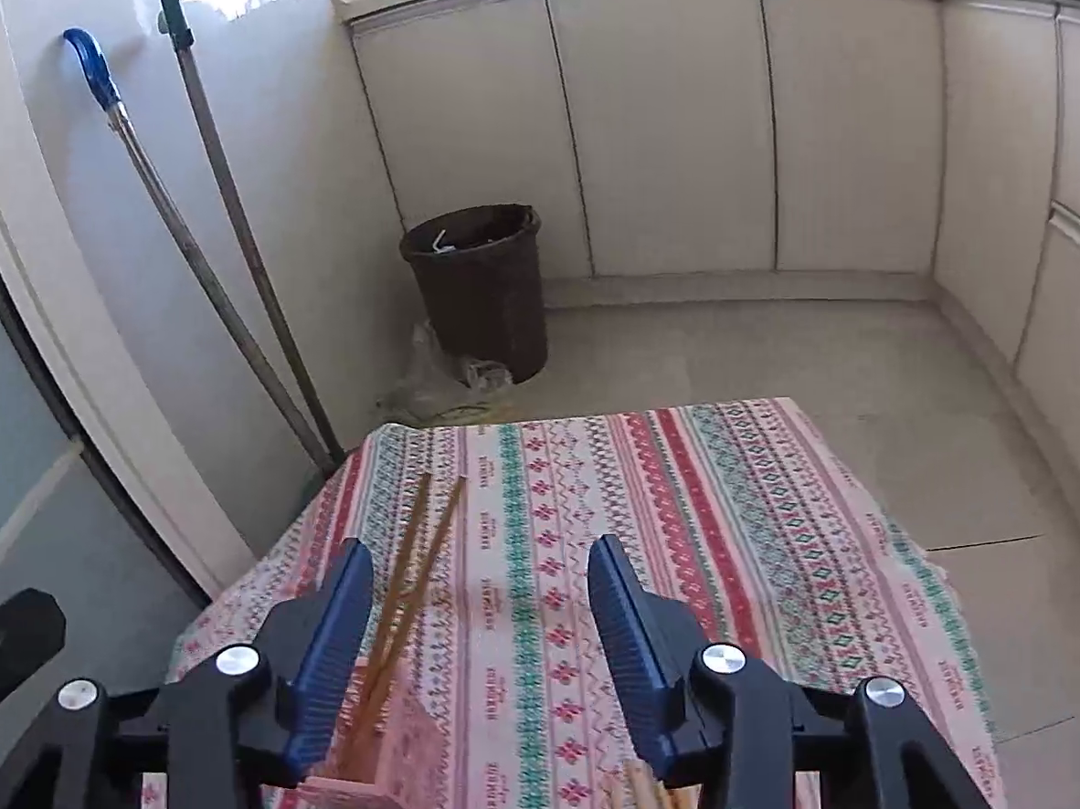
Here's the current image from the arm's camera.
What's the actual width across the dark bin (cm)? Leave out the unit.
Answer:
21.5
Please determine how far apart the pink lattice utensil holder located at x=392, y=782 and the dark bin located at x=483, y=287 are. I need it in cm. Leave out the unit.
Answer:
82.7
